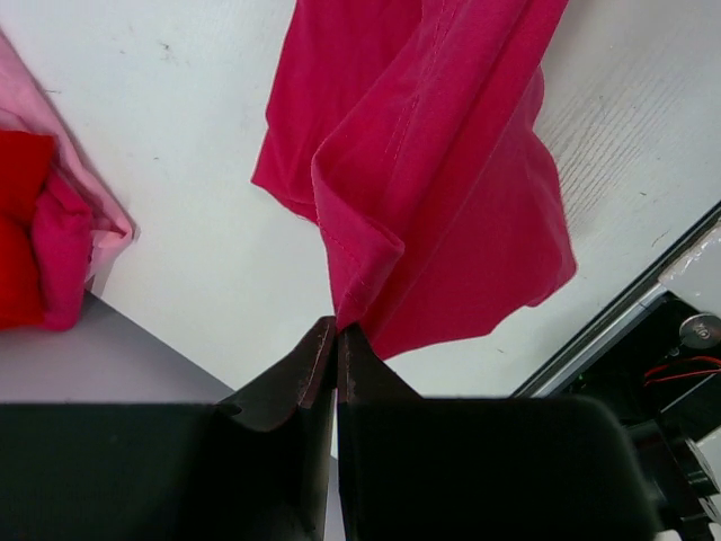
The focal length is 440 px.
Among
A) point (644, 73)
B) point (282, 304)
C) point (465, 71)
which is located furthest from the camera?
point (282, 304)

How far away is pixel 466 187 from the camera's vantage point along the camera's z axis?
0.137 m

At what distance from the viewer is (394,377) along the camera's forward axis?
0.308 feet

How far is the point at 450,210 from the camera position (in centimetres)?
13.9

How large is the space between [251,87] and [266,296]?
0.621 ft

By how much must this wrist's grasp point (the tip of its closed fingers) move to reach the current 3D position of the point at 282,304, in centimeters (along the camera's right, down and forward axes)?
(-6.6, 0.9, 28.0)

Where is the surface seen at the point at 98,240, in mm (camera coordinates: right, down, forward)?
(-249, -36, 422)

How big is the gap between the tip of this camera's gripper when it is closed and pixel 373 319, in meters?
0.014

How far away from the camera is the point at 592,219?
1.059ft

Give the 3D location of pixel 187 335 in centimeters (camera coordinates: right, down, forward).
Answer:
(-18.5, 6.3, 48.1)

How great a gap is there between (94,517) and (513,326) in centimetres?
37.7

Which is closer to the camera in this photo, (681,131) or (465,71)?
(465,71)

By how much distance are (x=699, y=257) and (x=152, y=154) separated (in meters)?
0.454

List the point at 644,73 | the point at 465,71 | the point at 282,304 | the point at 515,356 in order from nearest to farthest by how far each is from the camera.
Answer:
the point at 465,71 < the point at 644,73 < the point at 515,356 < the point at 282,304

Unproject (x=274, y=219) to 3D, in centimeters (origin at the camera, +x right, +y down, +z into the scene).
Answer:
(-7.3, -5.2, 39.5)

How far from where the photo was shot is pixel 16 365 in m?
0.420

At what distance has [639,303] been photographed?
1.112 feet

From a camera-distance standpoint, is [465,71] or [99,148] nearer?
[465,71]

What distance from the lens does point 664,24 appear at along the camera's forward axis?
26.8 cm

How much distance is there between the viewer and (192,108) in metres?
0.374

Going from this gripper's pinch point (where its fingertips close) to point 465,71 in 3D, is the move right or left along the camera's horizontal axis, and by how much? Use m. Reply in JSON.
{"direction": "right", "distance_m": 0.036}

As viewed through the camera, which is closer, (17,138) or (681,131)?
(681,131)

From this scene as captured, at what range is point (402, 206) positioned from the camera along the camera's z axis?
13.6 cm

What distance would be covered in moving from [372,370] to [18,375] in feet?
1.505

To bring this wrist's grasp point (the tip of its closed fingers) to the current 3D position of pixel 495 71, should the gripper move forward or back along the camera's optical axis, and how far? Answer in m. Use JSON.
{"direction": "back", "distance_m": 0.028}

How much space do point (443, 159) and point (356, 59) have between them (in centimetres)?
21.6

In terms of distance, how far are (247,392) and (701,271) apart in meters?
0.356
